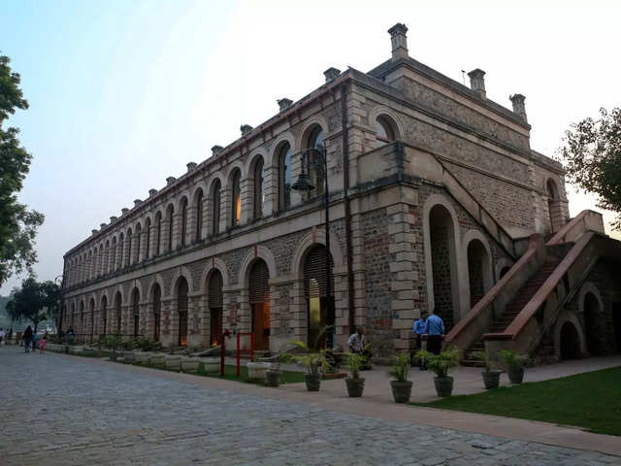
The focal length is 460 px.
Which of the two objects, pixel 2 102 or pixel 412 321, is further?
pixel 2 102

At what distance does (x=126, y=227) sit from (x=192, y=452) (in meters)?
34.3

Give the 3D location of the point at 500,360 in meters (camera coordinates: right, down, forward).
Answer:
(4.70, 3.16, 11.36)

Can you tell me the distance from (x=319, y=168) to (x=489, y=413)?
12884mm

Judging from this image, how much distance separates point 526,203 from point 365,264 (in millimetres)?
13442

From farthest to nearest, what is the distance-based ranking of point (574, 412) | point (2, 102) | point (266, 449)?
point (2, 102)
point (574, 412)
point (266, 449)

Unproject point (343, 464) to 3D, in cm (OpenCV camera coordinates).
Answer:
(31, 224, 444)

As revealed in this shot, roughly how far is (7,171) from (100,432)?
20.3m

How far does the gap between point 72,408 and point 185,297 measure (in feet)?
61.6

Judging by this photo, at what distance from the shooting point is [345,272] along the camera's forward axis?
15375 mm

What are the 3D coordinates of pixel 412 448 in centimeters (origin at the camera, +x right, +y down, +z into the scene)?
(111, 234, 499)

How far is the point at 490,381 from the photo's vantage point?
8.77m

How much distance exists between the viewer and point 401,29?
20016 millimetres

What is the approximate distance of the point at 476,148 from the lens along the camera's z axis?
72.7 feet

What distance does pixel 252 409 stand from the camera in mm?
7625

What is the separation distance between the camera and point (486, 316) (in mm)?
13594

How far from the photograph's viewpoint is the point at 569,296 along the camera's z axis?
1426 cm

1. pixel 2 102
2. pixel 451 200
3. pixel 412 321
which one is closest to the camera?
pixel 412 321

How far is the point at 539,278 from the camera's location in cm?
1545

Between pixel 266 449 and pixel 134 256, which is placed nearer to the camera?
pixel 266 449

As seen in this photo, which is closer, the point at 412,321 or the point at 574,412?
the point at 574,412

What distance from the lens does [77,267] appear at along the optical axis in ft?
163

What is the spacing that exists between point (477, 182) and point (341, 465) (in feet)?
62.8
